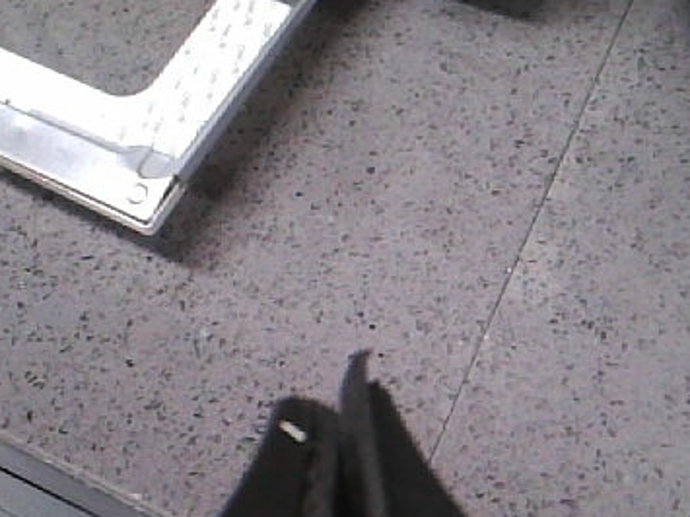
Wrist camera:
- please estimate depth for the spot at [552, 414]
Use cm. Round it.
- About 30 centimeters
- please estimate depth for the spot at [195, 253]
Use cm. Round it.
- About 34 centimeters
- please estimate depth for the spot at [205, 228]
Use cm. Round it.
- About 34 centimeters
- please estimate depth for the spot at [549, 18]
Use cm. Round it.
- About 39 centimeters
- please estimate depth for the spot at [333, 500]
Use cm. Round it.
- About 9 centimeters
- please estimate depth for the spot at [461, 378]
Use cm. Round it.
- About 31 centimeters
